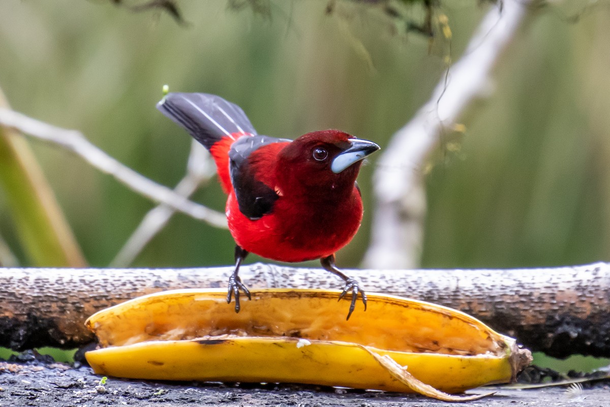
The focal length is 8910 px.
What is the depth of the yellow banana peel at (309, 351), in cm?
303.8
